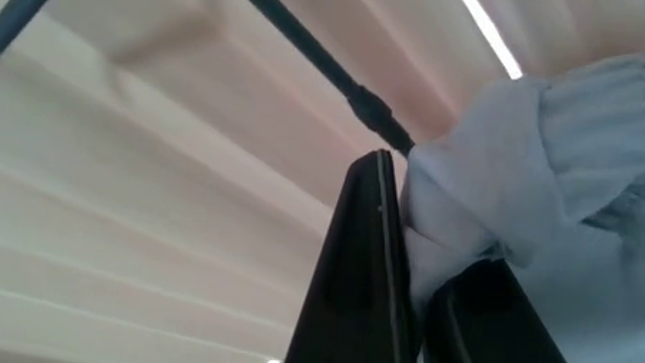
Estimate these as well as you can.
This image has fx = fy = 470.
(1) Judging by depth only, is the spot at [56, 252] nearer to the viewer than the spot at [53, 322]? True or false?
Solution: true
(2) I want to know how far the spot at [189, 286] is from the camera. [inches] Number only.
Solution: 39.6
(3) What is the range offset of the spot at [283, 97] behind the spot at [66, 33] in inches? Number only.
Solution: 6.1
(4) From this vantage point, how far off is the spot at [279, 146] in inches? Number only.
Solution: 29.6
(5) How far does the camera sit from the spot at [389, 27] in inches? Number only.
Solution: 26.4
